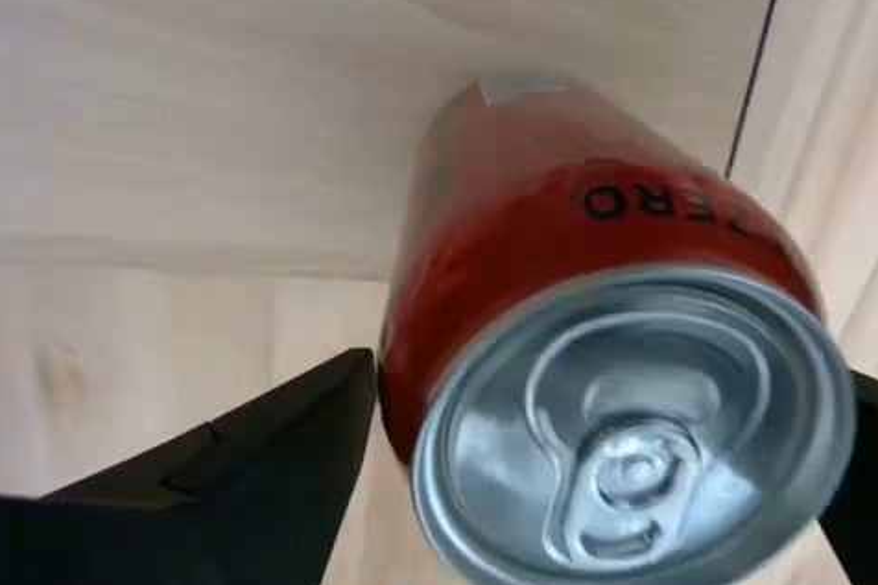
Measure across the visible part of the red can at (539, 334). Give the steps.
Physical span ~ 5.9 cm
Edges: (384, 334), (825, 334)
Span in pixels = 825 - 384 = 441 px
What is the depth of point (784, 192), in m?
0.248
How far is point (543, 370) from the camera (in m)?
0.074
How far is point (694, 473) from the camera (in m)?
0.081
